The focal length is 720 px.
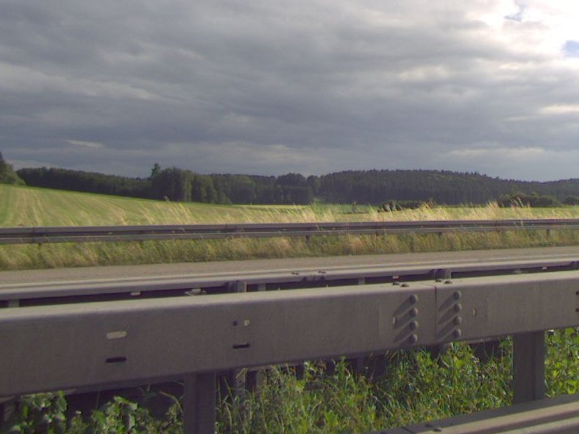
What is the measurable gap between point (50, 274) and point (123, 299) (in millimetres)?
2664

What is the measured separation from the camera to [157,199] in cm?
1653

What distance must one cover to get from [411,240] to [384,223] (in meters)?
0.83

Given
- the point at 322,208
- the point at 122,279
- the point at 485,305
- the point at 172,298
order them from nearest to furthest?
the point at 485,305 → the point at 172,298 → the point at 122,279 → the point at 322,208

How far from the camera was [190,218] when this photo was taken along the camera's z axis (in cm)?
1622

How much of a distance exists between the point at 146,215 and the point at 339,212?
556 centimetres

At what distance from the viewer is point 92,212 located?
16592mm

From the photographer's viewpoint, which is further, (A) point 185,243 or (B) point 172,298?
(A) point 185,243

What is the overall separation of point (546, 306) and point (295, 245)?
26.3ft

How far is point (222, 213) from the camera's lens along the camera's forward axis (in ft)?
58.7

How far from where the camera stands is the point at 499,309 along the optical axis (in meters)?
9.61

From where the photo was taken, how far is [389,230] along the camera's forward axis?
1846 cm

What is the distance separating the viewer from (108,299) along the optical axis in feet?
33.4

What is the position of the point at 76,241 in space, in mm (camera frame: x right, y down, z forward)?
(-4250, 464, 15177)

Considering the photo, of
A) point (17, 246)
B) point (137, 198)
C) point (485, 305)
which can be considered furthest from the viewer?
point (137, 198)

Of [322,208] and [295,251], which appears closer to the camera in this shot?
[295,251]

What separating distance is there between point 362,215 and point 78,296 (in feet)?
29.9

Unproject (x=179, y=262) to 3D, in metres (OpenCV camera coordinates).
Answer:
(-2.06, 0.82, 14.20)

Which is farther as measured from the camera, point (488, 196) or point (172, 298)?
point (488, 196)

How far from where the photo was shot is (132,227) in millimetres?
15729

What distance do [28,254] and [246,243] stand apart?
4528mm

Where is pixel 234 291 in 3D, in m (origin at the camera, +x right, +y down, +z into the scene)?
(-0.77, 1.03, 10.69)

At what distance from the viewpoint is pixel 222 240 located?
16581mm
